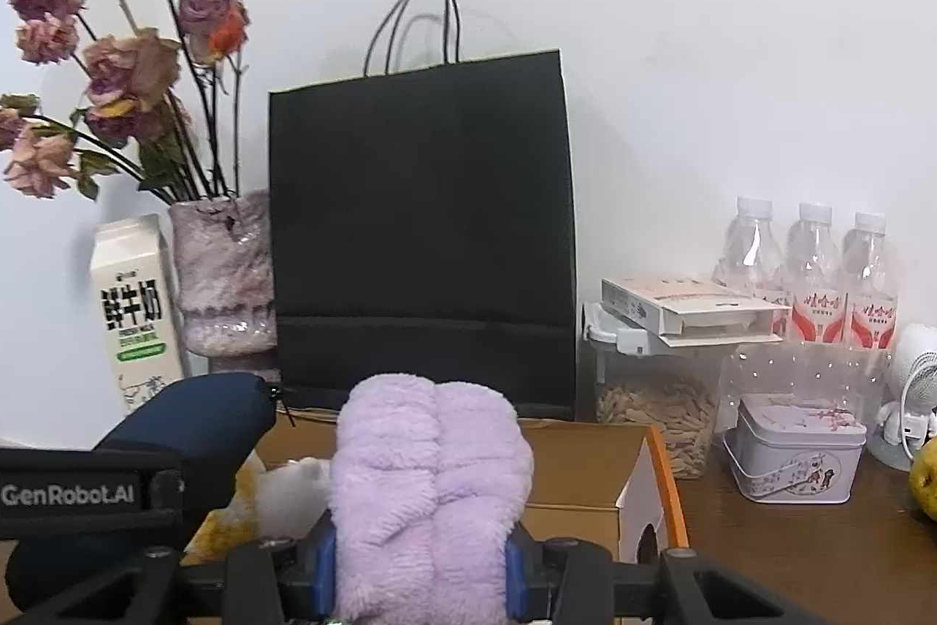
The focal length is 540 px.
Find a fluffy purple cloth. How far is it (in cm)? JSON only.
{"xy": [431, 463], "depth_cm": 13.0}
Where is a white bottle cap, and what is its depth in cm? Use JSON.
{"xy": [809, 210], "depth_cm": 36.2}
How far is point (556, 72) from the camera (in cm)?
31.3
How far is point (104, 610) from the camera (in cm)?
7.1
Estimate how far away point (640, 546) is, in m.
0.282
